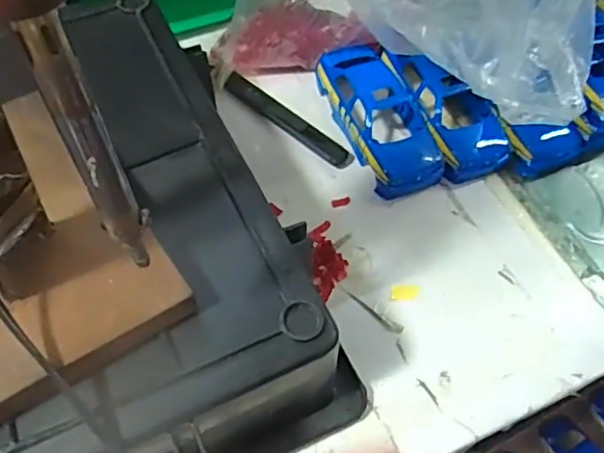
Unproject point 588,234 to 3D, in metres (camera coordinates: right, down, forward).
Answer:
(0.203, 0.006, 0.410)

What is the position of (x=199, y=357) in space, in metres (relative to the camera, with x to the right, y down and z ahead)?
(-0.045, 0.058, 0.256)

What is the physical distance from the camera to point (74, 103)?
15.4 cm

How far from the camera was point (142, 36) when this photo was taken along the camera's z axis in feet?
1.17

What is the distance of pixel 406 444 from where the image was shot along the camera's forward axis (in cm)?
32.6

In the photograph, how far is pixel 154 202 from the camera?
301 mm

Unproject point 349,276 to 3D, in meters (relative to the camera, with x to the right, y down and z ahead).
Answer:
(0.031, 0.033, 0.380)

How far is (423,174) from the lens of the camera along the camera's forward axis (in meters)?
0.41

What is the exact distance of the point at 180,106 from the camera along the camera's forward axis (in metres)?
0.33

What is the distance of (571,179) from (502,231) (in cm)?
7.8

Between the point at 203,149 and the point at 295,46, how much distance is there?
17.0cm

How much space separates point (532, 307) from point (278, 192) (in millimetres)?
186

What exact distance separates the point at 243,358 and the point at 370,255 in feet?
0.52

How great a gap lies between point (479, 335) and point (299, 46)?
0.829 feet

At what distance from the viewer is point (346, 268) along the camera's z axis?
1.253 feet

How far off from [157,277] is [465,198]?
9.72 inches

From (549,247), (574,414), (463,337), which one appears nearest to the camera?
(463,337)

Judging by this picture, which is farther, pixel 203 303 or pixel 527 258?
pixel 527 258

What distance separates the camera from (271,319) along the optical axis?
26.4 centimetres

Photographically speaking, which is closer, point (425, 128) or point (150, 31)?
point (150, 31)

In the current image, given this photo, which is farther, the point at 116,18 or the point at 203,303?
the point at 116,18

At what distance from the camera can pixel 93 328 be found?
0.24 meters

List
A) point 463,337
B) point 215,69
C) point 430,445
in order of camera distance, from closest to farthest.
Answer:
point 430,445 → point 463,337 → point 215,69
